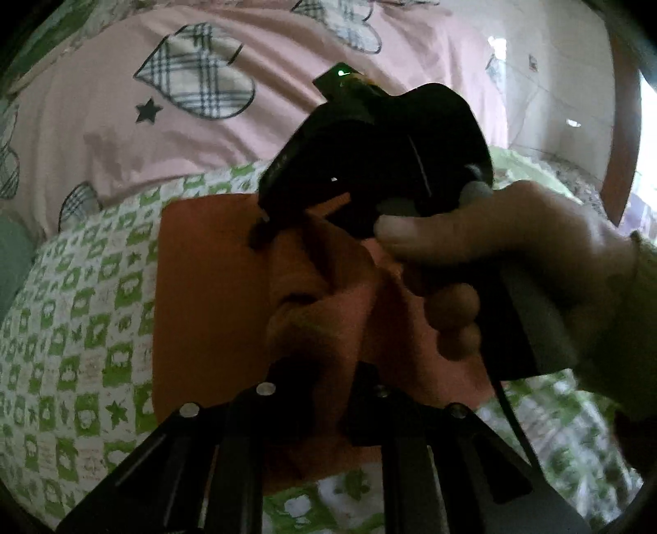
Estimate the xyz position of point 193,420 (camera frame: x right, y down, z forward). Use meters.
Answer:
(-0.042, 0.047, 0.065)

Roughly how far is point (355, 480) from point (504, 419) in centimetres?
10.3

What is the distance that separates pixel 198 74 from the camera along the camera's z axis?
0.837ft

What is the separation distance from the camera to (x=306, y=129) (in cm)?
9.7

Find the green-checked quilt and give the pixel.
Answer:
(70, 329)

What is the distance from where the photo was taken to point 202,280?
179 mm

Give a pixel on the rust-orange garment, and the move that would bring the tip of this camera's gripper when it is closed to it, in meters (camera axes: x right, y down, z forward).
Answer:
[214, 288], offset (-0.080, -0.026, 0.044)

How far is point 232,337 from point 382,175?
0.422 ft

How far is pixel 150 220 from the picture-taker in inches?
11.72

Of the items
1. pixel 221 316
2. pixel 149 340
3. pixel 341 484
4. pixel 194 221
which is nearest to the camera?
pixel 341 484

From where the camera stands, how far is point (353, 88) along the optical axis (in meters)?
0.104

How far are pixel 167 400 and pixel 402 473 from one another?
0.479 ft

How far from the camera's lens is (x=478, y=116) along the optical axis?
46.5 centimetres

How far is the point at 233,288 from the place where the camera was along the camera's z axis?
0.573ft

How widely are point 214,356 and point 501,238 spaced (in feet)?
0.534

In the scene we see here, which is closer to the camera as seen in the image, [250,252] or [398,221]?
[398,221]

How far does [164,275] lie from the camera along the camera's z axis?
0.604 feet

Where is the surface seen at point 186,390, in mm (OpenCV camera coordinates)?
(-86, 71, 130)

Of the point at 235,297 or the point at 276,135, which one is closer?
the point at 235,297
